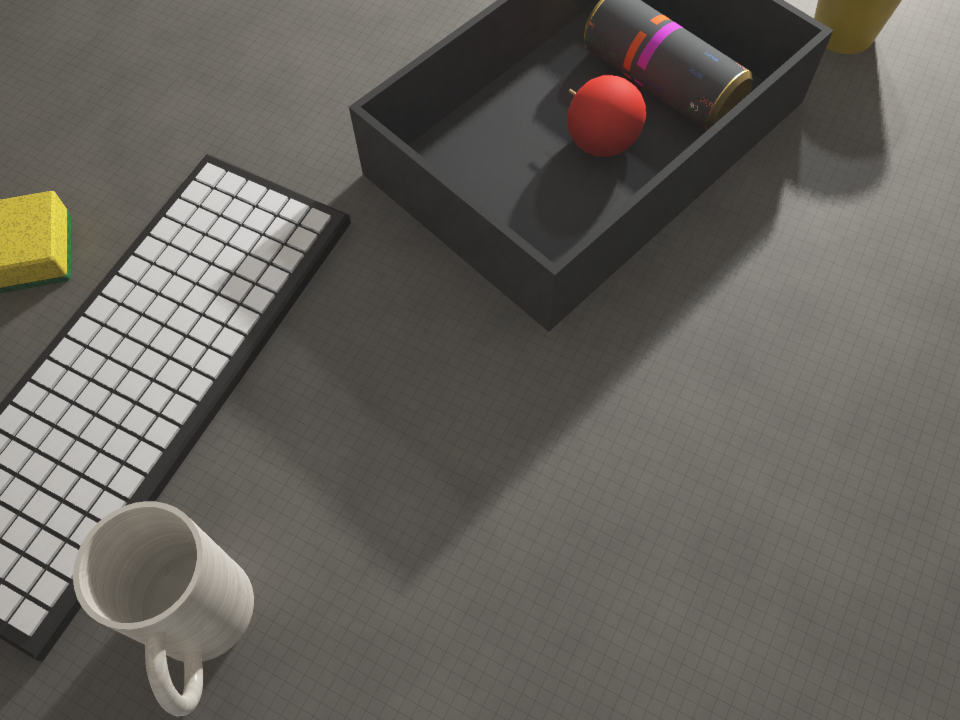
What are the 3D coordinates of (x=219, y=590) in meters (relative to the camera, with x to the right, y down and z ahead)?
(-0.141, 0.125, 0.482)

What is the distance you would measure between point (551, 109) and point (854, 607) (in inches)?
16.98

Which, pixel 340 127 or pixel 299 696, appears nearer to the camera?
pixel 299 696

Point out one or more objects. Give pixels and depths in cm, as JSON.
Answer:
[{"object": "keyboard", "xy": [143, 376], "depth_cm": 60.6}]

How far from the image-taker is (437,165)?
0.70 meters

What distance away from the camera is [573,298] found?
24.54 inches

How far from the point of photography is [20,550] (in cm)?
55.2

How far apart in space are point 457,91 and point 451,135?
35 millimetres

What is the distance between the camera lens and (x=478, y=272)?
65.6 centimetres

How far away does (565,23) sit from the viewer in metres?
0.76

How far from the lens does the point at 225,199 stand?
66.9 centimetres

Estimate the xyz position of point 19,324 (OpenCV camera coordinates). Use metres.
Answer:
(-0.332, -0.026, 0.642)

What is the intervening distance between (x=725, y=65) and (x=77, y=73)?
0.53m

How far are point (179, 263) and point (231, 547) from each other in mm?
213

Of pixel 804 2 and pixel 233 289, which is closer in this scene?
pixel 233 289

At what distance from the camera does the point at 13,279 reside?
2.108 ft

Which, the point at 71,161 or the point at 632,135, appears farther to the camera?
the point at 71,161

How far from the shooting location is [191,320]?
62.2 cm
